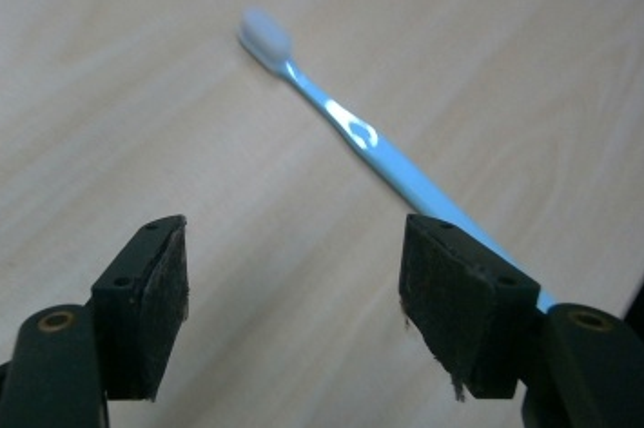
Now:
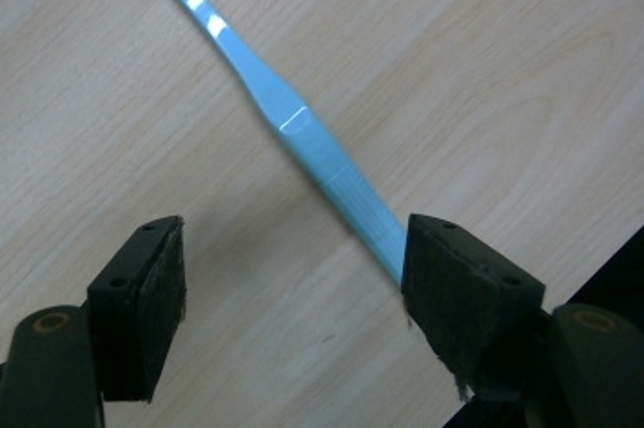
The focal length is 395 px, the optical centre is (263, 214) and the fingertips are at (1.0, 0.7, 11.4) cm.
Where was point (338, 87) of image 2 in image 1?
[401, 128]
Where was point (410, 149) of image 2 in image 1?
[463, 169]
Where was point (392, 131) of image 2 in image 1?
[446, 160]
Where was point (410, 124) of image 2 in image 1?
[458, 152]
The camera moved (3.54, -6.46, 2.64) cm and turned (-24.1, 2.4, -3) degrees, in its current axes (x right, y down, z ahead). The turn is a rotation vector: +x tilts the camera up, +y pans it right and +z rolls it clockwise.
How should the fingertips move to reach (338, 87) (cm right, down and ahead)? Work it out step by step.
Same point in image 1: (401, 128)
Lens distortion: small
Without the rotation = (401, 128) rotated by (24.1, -2.4, 3) degrees = (419, -64)
Disparity in y = -64 - 87 = -151 px
Pixels from centre = -64 - 214 = -278 px
Depth = (focal length × move down - pixels from centre × move ahead) / disparity = (395 × (-6.46) - (-278) × 2.64) / (-151) = (-2551.7 - (-733.92)) / (-151) = -1817.78 / (-151) = 12.0 cm
Right of the camera = (x - centre x) × depth / focal length = (338 - 263) × 12.0 / 395 = 2.3 cm
Down from the camera = (y - centre y) × depth / focal length = (87 - 214) × 12.0 / 395 = -3.9 cm
From the fingertips = (right, down, depth) - fingertips = (2.3, -3.9, 12.0) - (1.0, 0.7, 11.4) = (1.3, -4.6, 0.6) cm
Between the fingers? no
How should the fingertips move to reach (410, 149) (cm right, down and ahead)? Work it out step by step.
Same point in image 1: (463, 169)
Lens distortion: small
Without the rotation = (463, 169) rotated by (24.1, -2.4, 3) degrees = (477, -4)
Disparity in y = -4 - 149 = -153 px
Pixels from centre = -4 - 214 = -218 px
Depth = (focal length × move down - pixels from centre × move ahead) / disparity = (395 × (-6.46) - (-218) × 2.64) / (-153) = (-2551.7 - (-575.52)) / (-153) = -1976.18 / (-153) = 12.9 cm
Right of the camera = (x - centre x) × depth / focal length = (410 - 263) × 12.9 / 395 = 4.8 cm
Down from the camera = (y - centre y) × depth / focal length = (149 - 214) × 12.9 / 395 = -2.1 cm
From the fingertips = (right, down, depth) - fingertips = (4.8, -2.1, 12.9) - (1.0, 0.7, 11.4) = (3.8, -2.8, 1.5) cm
Between the fingers? no
